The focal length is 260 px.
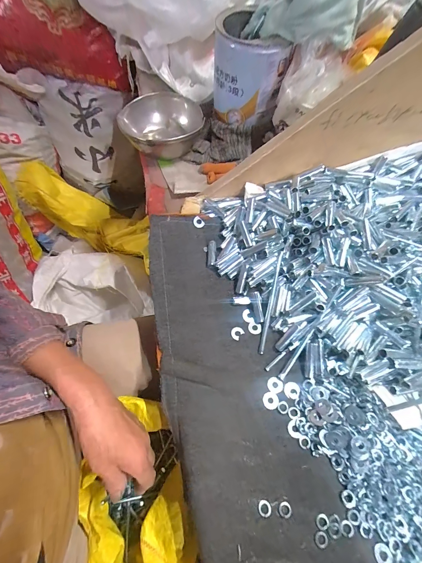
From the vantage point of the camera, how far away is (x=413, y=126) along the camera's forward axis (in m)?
0.407

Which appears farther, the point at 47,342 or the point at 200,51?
the point at 200,51

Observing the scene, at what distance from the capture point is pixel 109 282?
0.727 metres

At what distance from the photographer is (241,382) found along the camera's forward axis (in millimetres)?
329

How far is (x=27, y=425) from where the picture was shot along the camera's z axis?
24.4cm

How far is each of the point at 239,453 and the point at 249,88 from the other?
1.852 ft

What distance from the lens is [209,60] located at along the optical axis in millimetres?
617

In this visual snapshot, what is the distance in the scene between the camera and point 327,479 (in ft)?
0.960

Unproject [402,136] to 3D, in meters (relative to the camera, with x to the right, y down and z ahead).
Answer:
(0.309, -0.234, 0.420)

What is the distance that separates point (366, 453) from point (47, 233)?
1026 mm

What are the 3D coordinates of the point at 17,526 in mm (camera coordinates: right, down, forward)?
(-155, 197, 209)

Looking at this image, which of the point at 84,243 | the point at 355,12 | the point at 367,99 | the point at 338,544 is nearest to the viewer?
the point at 338,544

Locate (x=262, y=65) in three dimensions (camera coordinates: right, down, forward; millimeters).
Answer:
(84, -351, 422)

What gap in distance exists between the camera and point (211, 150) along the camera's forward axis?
0.508 meters

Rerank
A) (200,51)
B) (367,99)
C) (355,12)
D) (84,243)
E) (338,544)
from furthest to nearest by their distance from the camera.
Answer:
(84,243)
(200,51)
(355,12)
(367,99)
(338,544)

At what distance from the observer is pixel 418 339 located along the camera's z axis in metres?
0.333

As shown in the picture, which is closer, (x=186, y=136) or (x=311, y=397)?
(x=311, y=397)

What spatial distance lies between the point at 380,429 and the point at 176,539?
0.938 ft

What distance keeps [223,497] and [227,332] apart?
17.9 cm

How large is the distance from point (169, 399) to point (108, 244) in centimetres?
61.5

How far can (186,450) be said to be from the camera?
0.302 m

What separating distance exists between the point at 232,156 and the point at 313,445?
481 millimetres
